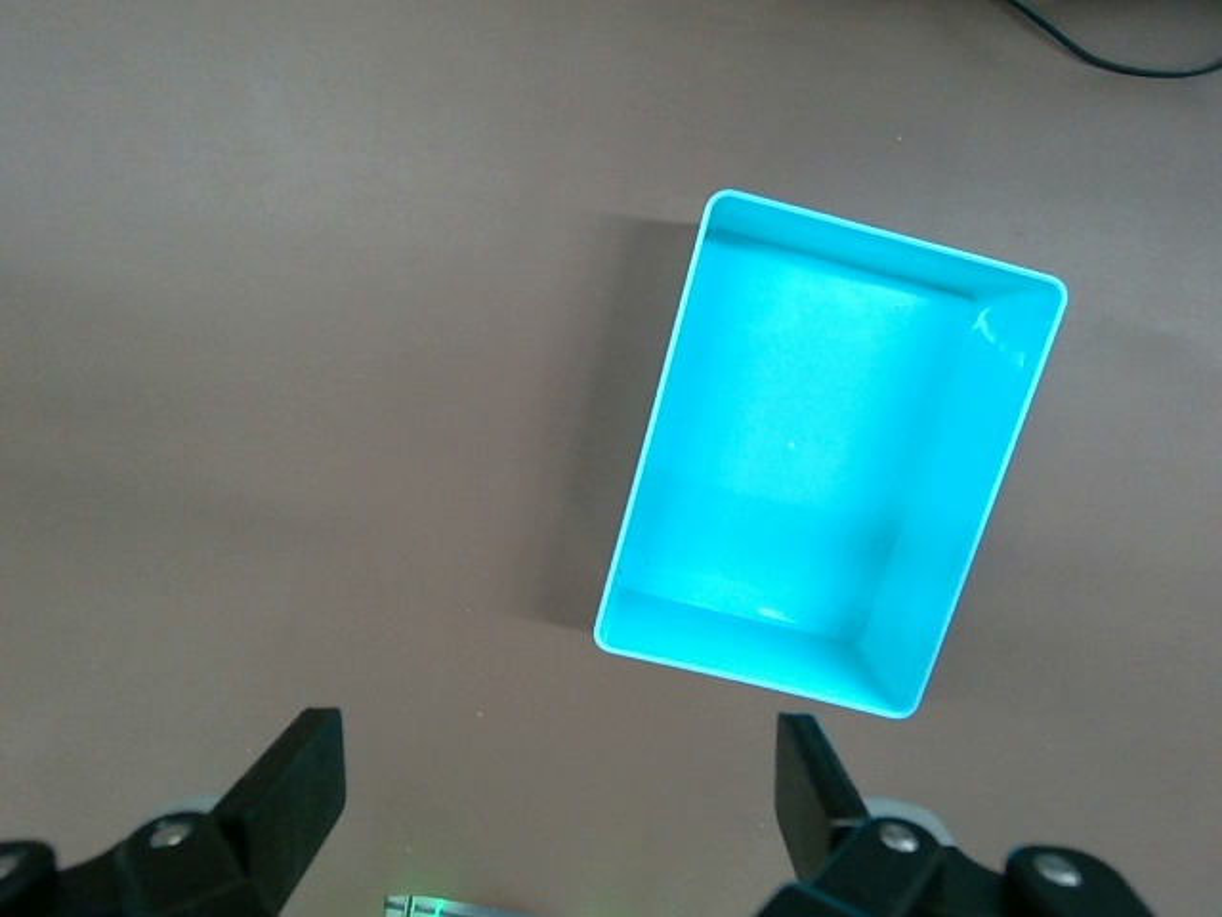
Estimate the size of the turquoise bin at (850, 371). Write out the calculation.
True span ≈ 31.5 cm
Edges: (770, 688), (891, 234)
Span in pixels = √((891 - 770)² + (688 - 234)²) = 470 px
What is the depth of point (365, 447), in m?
0.596
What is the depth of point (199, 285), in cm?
57.1
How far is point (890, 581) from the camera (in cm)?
59.1
